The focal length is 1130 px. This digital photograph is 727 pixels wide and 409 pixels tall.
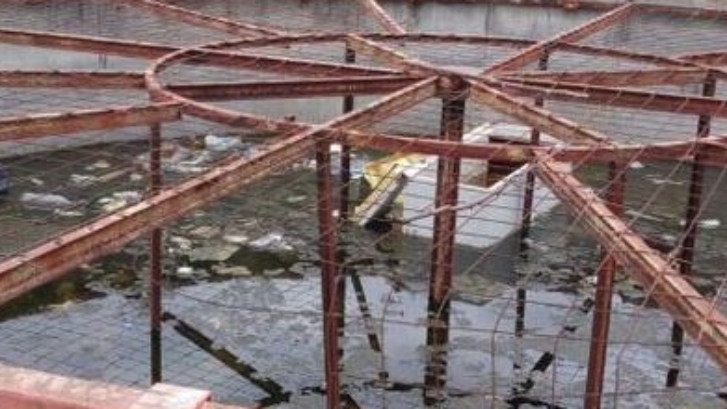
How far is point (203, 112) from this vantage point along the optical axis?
5.86 meters

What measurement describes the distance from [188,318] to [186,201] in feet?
9.71

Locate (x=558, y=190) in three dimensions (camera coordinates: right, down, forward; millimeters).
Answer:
(933, -66, 5474)

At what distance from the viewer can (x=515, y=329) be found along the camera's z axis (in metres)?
7.85

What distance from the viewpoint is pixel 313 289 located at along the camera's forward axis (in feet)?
27.4

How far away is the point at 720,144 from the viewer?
5725 mm

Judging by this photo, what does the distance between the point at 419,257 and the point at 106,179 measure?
3.34 meters

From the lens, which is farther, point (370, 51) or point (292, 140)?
point (370, 51)

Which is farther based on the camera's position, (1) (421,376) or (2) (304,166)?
(2) (304,166)

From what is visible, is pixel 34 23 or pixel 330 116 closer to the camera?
pixel 34 23

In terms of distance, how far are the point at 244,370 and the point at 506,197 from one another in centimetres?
354

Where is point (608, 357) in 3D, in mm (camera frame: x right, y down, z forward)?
(1605, 1006, 7487)

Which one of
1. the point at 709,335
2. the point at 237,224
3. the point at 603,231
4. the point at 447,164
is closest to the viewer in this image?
the point at 709,335

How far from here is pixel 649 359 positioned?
7.50 meters

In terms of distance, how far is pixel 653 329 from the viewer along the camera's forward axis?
8.02 meters

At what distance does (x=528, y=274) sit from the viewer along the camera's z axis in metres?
8.87

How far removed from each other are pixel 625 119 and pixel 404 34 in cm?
380

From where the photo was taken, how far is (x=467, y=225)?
9233 mm

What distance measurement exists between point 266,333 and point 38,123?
2370 millimetres

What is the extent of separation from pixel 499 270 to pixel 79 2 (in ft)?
17.4

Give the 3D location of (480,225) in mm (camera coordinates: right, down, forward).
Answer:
(960, 176, 9363)

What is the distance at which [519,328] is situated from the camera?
7.90m

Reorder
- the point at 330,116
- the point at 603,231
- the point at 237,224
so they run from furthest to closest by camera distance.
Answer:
the point at 330,116 → the point at 237,224 → the point at 603,231
